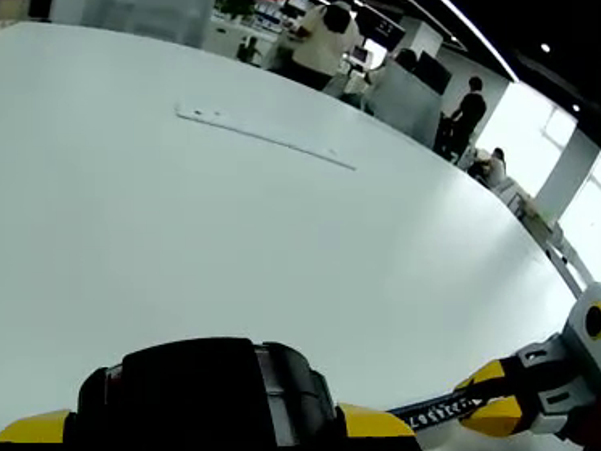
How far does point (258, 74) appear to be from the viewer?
785 millimetres

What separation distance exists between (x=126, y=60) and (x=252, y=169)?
1.199ft

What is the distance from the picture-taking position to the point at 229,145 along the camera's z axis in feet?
1.241

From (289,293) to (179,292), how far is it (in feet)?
0.261

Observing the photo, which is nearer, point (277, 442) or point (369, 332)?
point (277, 442)

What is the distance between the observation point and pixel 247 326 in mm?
197

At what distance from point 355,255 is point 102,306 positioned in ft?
0.751

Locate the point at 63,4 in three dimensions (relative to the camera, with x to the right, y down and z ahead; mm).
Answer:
(-2516, -2701, 2658)

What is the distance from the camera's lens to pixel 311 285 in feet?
0.841

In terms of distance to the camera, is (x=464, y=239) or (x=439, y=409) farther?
(x=464, y=239)

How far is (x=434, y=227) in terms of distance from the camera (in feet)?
1.661

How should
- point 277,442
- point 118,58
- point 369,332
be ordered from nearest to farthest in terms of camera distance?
1. point 277,442
2. point 369,332
3. point 118,58

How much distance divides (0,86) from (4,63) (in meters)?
0.110

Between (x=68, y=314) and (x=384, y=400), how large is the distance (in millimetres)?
200

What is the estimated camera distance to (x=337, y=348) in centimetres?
22.0

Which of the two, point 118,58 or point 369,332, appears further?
point 118,58

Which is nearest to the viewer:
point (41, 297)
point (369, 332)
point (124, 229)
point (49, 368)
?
point (49, 368)

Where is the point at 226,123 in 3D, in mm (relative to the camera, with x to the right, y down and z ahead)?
(-93, -135, 428)

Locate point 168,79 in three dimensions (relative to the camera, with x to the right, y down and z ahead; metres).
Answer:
(-0.200, -0.239, 0.485)

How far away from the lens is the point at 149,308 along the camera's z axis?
0.172m

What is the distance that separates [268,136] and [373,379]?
1.128 feet

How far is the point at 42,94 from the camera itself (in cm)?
29.3

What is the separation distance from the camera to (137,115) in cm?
34.3
